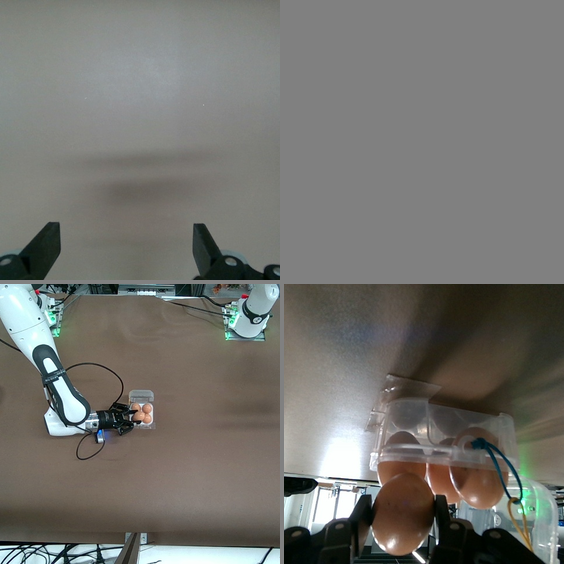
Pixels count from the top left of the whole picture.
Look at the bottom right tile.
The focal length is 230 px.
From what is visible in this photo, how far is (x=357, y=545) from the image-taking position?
121 mm

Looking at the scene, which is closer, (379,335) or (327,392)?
(379,335)

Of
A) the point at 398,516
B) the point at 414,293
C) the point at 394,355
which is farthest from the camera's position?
the point at 398,516

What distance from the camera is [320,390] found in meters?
0.142

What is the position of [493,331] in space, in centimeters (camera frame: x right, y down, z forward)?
(2.5, -3.4, 8.2)

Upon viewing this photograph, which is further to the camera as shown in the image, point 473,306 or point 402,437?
point 402,437

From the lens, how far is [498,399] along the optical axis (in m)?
0.136

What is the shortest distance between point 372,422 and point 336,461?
35.0cm

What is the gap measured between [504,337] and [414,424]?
74 millimetres

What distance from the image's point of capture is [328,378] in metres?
0.126

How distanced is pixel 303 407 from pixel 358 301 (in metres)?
0.128

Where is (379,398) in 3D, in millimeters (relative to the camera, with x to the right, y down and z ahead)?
(-29, -17, 148)

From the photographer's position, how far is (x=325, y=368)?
0.116m

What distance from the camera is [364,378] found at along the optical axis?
4.84 inches

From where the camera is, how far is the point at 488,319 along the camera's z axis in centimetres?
7.7

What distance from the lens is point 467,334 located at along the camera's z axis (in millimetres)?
85

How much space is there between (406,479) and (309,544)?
0.065 metres
